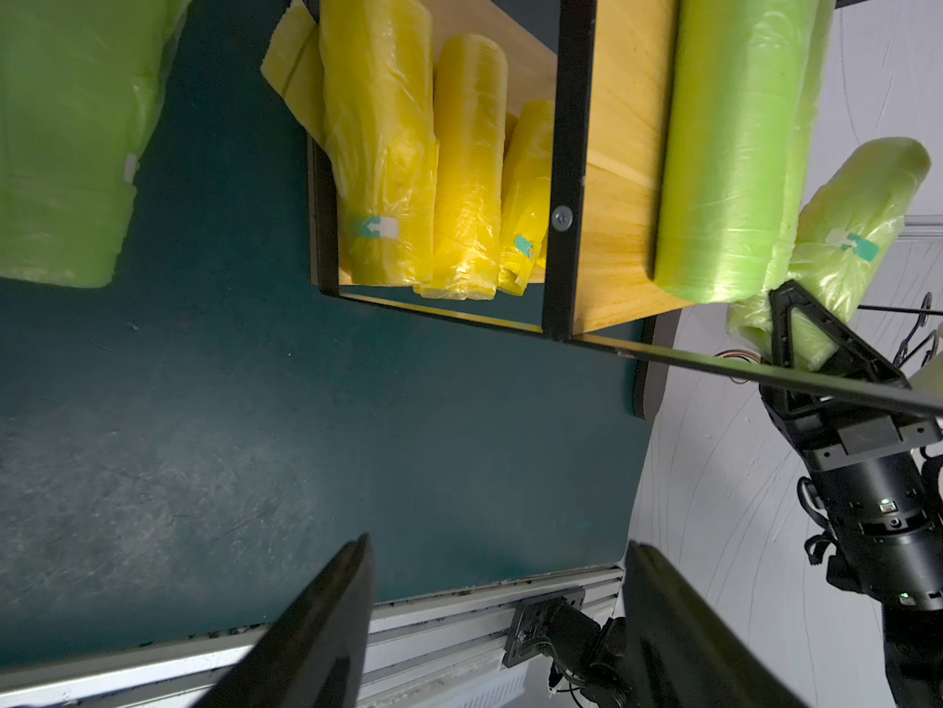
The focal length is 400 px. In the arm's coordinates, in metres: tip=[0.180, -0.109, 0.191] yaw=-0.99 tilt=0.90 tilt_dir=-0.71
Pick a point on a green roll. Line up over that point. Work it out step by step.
Green roll: pixel (741, 40)
Going straight down, the gripper lands at: (229, 386)
Offset right in the image: about 0.104 m
Offset up in the image: about 0.129 m
Image right, in the arm's axes = (cos(yaw), sin(yaw)) = (cos(-0.99), sin(-0.99)) = (0.549, -0.836)
Image up, in the arm's axes = (-sin(yaw), cos(yaw)) = (0.836, 0.549)
Move = offset right * image right + offset up * image up = 0.104 * (0.549, -0.836) + 0.129 * (0.836, 0.549) = (0.165, -0.016) m
Goal = tip + move = (0.180, -0.109) + (0.165, -0.016) = (0.345, -0.125) m
Distance to move = sqrt(0.165^2 + (-0.016)^2) = 0.166 m
Lined up to begin with (within 0.02 m)? 0.166 >= 0.02, so no
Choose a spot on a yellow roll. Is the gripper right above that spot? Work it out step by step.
Yellow roll: pixel (375, 35)
Going straight down, the gripper lands at: (229, 386)
Offset right in the image: about 0.059 m
Offset up in the image: about 0.152 m
Image right, in the arm's axes = (cos(yaw), sin(yaw)) = (cos(-0.99), sin(-0.99)) = (0.549, -0.836)
Image up, in the arm's axes = (-sin(yaw), cos(yaw)) = (0.836, 0.549)
Move = offset right * image right + offset up * image up = 0.059 * (0.549, -0.836) + 0.152 * (0.836, 0.549) = (0.159, 0.034) m
Goal = tip + move = (0.180, -0.109) + (0.159, 0.034) = (0.339, -0.075) m
Distance to move = sqrt(0.159^2 + 0.034^2) = 0.163 m
Lined up (within 0.02 m)? 0.163 >= 0.02, so no
